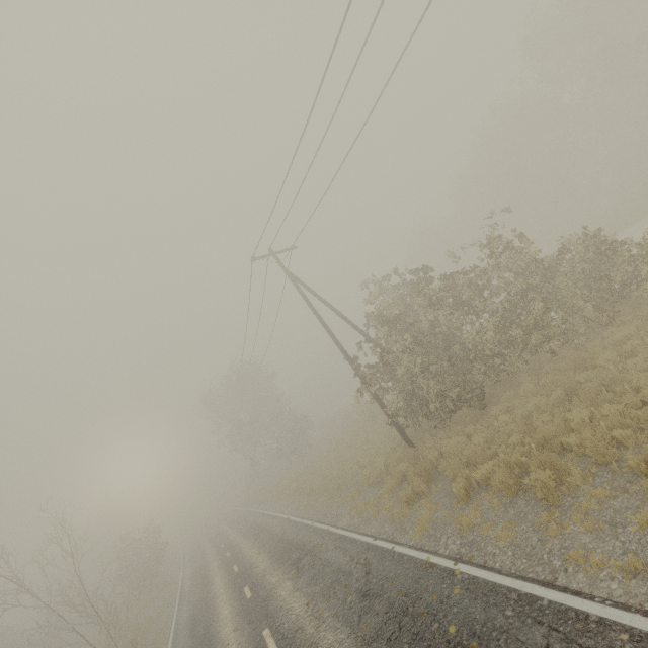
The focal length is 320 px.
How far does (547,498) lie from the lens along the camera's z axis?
658 cm

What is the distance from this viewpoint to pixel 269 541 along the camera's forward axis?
1736 cm

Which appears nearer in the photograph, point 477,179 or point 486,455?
point 486,455

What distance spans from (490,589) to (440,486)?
4803 millimetres

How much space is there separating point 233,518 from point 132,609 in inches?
412

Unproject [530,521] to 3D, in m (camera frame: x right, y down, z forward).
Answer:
(4.17, 4.00, 6.55)

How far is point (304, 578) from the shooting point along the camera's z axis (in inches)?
420

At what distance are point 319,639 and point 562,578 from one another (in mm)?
5557

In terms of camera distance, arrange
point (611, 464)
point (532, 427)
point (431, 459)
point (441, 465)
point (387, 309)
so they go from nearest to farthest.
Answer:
point (611, 464) < point (532, 427) < point (441, 465) < point (431, 459) < point (387, 309)

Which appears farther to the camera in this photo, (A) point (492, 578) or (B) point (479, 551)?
(B) point (479, 551)

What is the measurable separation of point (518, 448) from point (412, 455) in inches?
201

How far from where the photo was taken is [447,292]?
12.5 metres

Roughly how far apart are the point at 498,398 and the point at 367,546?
762 cm

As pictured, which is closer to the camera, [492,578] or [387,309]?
[492,578]

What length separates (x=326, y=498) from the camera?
17.3 metres

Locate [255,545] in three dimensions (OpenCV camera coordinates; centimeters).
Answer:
(-391, 1266, 1855)

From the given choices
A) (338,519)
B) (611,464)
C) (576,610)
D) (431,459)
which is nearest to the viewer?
(576,610)

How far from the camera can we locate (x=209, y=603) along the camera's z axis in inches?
599

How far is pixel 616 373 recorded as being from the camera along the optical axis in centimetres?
844

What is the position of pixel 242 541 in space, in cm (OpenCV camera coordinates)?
(-548, 1461, 2180)

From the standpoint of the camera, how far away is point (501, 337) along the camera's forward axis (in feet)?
40.6

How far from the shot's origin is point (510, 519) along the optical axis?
6852 millimetres

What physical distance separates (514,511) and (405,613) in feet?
10.2
